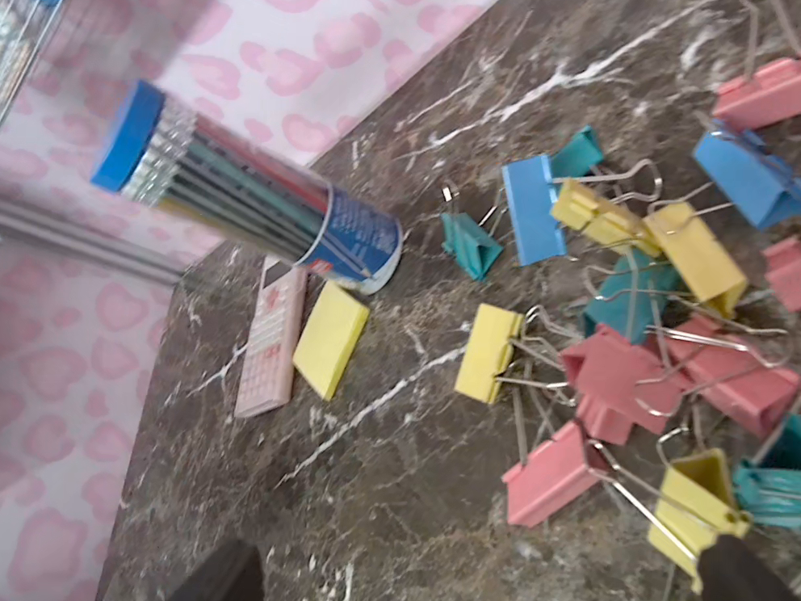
Query: To keep a tool well away from the yellow clip at pixel (495, 328), on which side of the blue binder clip at pixel (753, 176) should it wait, left or right in the image?
Result: Right.
Query: If paint floods the photo upward from the bottom, does the blue binder clip at pixel (753, 176) stay clear of it longer than the yellow clip at pixel (495, 328)?
Result: Yes.
Query: If you traced a finger across the picture starting from its left side, would it hit the yellow clip at pixel (495, 328) after the blue binder clip at pixel (753, 176)?
Result: No.
